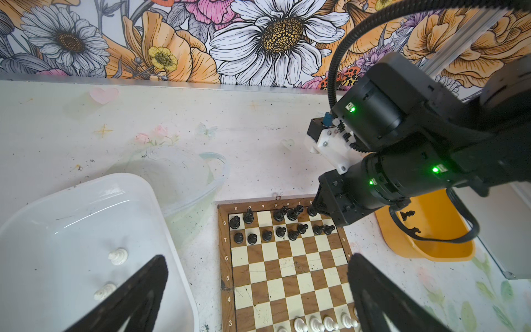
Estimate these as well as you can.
Moving the gripper left: does that take it toward the black chessmen at [294, 212]? Return a boolean. False
relative to the black chessmen at [294, 212], is the white plastic tray at [59, 236] left or right in the picture? Left.
